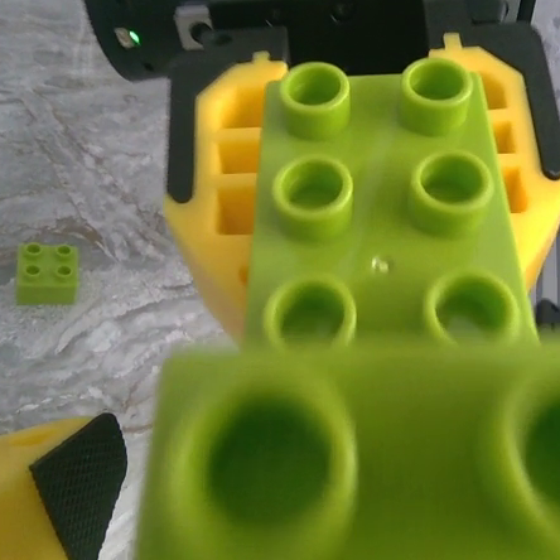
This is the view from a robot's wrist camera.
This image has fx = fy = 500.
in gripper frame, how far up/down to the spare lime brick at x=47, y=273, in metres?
Down by 0.062 metres.
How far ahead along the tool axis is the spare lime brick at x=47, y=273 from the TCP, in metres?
0.189 metres.
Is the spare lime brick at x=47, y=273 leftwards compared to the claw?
Yes.
